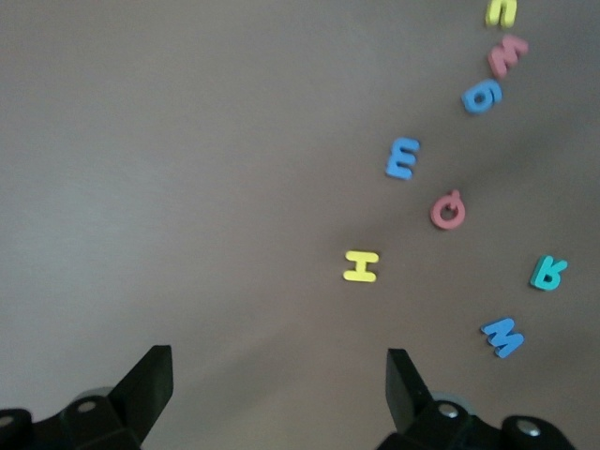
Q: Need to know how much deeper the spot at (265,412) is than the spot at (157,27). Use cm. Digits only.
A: 6.3
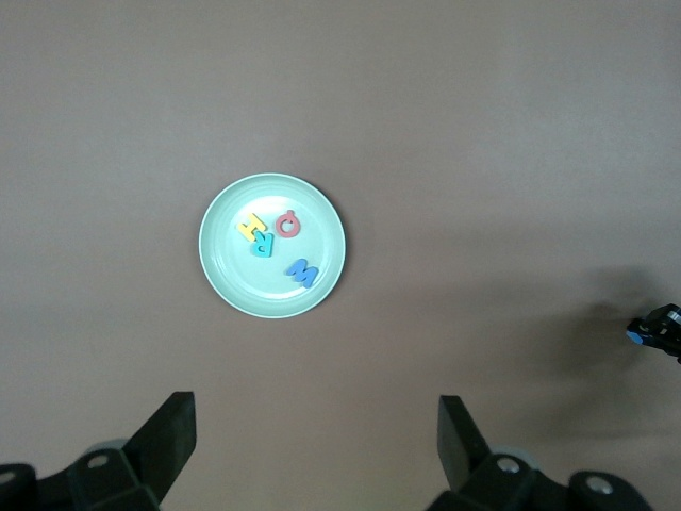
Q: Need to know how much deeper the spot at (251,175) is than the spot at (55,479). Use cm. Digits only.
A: 47.0
